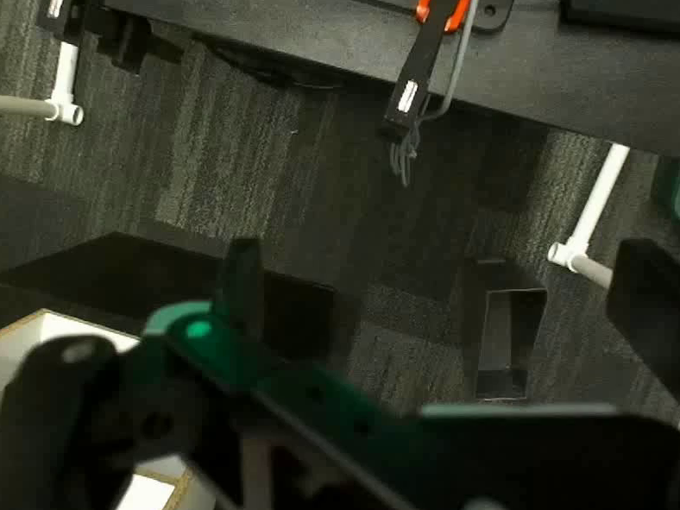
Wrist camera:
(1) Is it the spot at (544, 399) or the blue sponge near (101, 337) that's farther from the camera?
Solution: Not found
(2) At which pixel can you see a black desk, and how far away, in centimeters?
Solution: (326, 40), 40.1 centimetres
